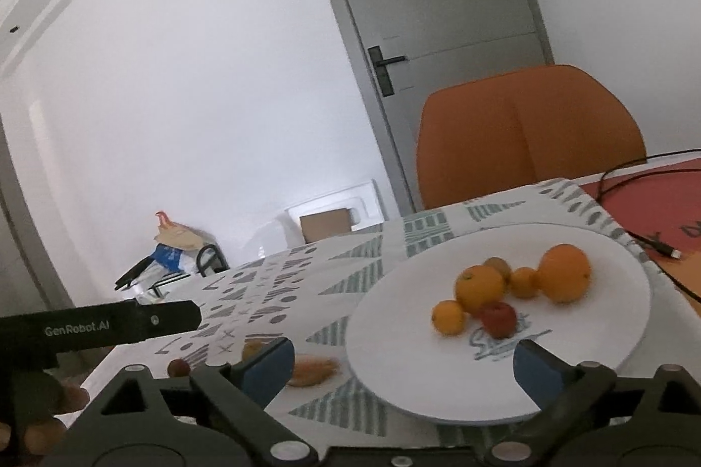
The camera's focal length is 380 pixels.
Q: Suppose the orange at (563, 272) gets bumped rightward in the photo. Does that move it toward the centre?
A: no
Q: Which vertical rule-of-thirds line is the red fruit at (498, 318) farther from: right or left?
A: left
